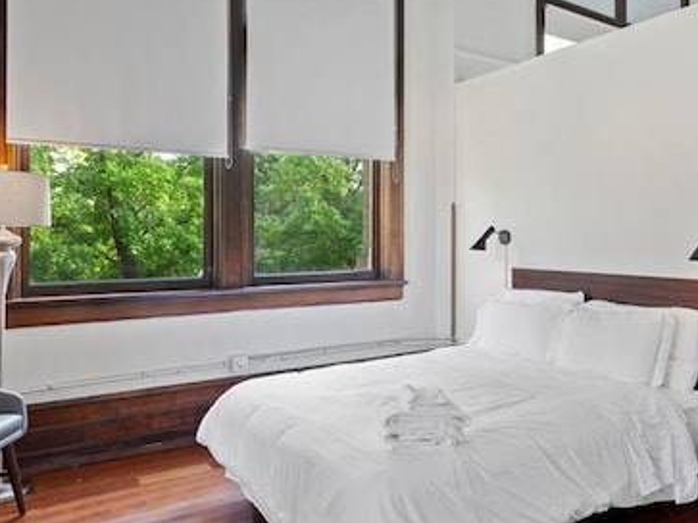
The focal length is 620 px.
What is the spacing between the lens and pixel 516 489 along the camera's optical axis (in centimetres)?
209

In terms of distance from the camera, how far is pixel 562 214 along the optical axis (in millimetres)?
3782

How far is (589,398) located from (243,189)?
8.11 feet

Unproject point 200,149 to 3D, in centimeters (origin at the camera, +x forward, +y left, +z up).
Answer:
(387, 88, 69)

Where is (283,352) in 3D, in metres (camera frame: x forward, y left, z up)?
(4.21, 0.41, -0.59)

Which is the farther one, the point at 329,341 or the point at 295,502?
the point at 329,341

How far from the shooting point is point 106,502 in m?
3.14

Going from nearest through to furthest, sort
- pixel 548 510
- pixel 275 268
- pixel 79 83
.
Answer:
pixel 548 510 → pixel 79 83 → pixel 275 268

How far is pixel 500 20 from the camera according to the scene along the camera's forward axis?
479cm

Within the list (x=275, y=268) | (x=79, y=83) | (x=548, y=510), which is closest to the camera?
(x=548, y=510)

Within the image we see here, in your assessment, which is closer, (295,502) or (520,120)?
(295,502)

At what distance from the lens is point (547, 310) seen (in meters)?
3.55

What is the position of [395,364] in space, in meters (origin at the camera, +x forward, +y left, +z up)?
(3.37, -0.26, -0.55)

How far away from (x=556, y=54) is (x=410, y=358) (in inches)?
82.8

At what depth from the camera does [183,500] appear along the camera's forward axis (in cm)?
313

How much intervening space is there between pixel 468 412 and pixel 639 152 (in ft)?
5.92

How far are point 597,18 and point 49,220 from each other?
15.5ft

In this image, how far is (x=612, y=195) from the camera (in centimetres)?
343

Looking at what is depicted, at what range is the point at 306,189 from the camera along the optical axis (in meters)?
4.35

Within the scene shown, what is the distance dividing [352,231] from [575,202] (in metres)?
1.64

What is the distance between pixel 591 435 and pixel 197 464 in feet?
7.24

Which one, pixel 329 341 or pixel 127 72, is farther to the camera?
pixel 329 341

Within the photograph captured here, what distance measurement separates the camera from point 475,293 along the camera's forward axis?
4590 mm
